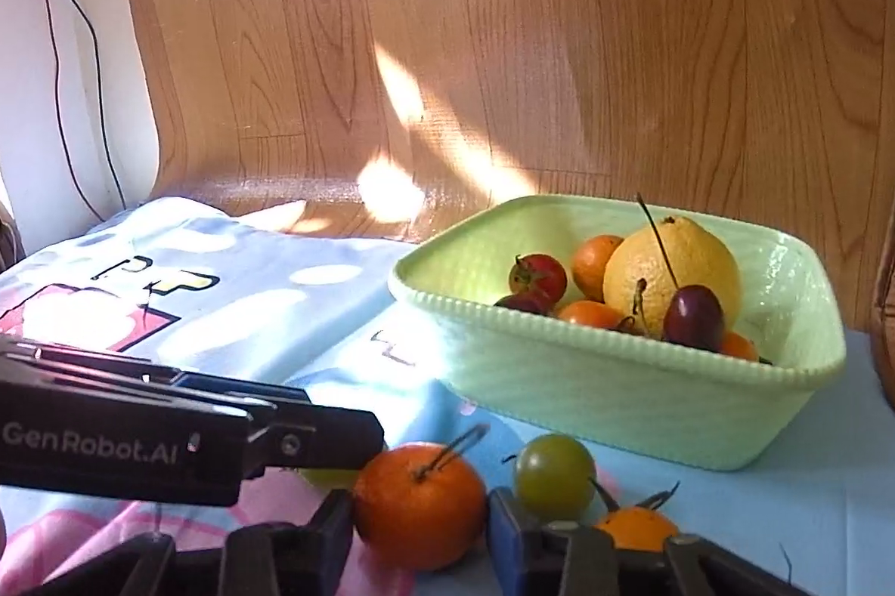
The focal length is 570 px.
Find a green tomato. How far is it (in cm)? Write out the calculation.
Pixel: (553, 469)
Endpoints: (514, 478), (593, 478)
Apparent size = 593 - 514 = 79 px
Physical size ≈ 2.4 cm
Distance = focal length × physical size / apparent size = 570 × 2.4 / 79 = 17.3 cm
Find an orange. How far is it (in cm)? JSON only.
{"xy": [419, 513], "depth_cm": 13.2}
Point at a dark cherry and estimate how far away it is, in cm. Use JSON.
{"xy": [696, 316], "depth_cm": 18.6}
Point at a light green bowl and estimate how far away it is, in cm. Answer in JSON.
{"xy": [650, 397], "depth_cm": 17.0}
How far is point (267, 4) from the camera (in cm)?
40.8
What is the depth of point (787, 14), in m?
0.221
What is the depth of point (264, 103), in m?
0.474
